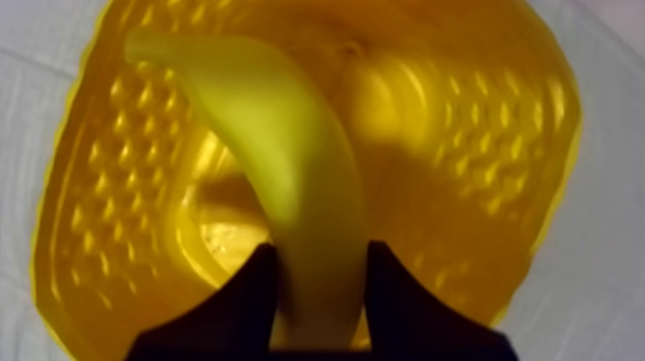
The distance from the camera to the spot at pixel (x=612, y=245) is 9.8 inches.
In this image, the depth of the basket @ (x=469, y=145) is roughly 7.3 inches.
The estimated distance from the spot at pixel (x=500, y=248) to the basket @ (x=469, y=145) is 2.3 inches.
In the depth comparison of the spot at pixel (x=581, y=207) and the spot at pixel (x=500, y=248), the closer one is the spot at pixel (x=500, y=248).
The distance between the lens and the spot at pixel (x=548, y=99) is 5.4 inches.
